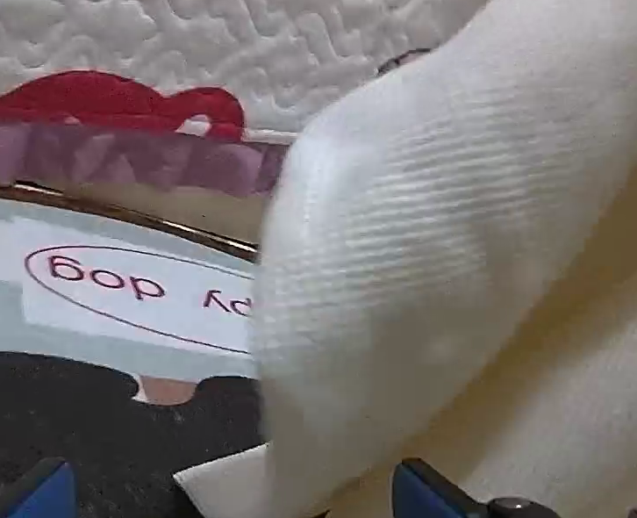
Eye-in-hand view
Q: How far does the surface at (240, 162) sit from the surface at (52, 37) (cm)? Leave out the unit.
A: 18.0
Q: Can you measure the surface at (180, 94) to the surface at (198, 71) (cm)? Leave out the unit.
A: 2.2
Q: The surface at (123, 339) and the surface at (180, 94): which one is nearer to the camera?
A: surface at (123, 339)
